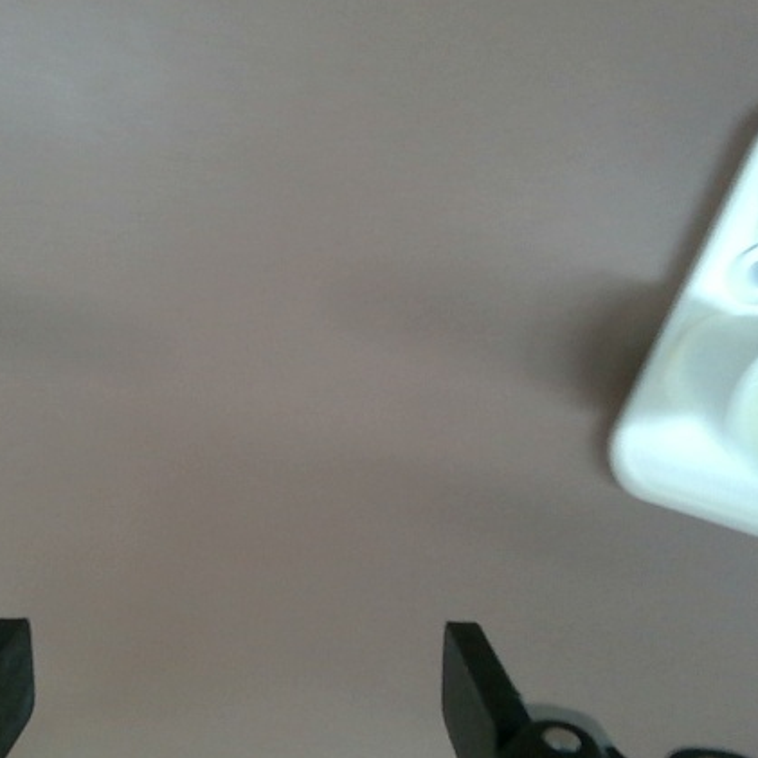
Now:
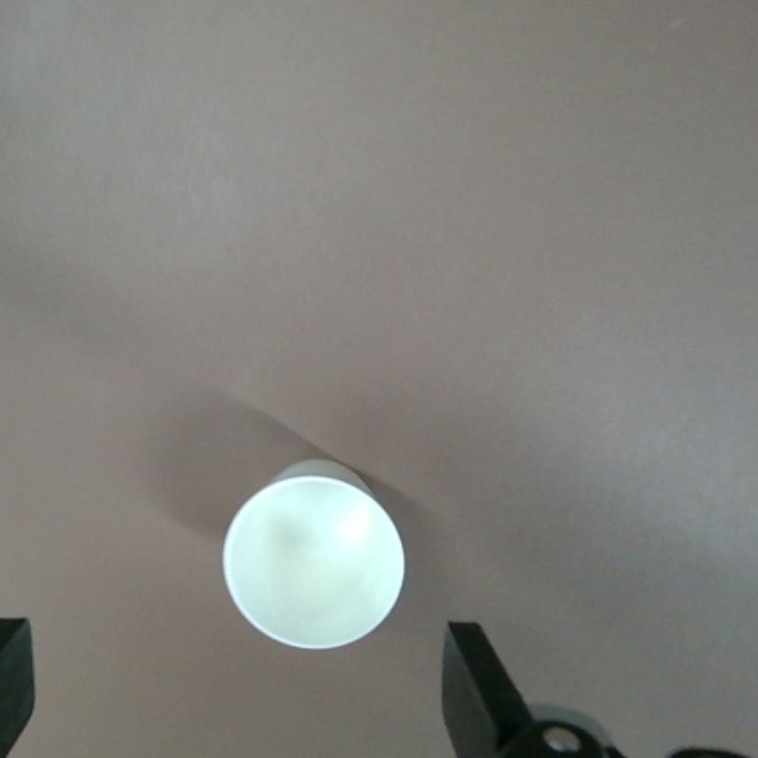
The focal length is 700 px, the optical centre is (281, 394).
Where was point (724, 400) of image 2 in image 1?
[449, 64]
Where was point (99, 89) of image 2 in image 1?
out of view
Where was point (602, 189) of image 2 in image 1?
out of view
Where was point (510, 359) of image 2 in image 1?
[225, 82]
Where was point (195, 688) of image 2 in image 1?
[44, 492]
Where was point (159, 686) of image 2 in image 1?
[12, 499]
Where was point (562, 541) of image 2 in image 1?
[333, 256]
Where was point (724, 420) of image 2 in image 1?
[455, 85]
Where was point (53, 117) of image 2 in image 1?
out of view
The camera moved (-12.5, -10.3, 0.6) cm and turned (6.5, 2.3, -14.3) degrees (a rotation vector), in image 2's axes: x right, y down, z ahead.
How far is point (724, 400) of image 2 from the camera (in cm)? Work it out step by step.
Same point in image 1: (449, 64)
Lens distortion: small
Without the rotation = (449, 64) rotated by (-6.5, -2.3, 14.3) degrees = (476, 203)
Shift in x = 476 - 724 = -248 px
Pixels from centre = 476 - 281 = 195 px
Depth = (focal length * move right - pixels from centre * move ahead) / shift = (700 * (-12.5) - 195 * 0.6) / (-248) = (-8750 - 117) / (-248) = -8867 / (-248) = 35.8 cm
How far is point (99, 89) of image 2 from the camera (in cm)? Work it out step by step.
Same point in image 1: out of view, so can't triangulate
Depth by eye ~ 35.2 cm
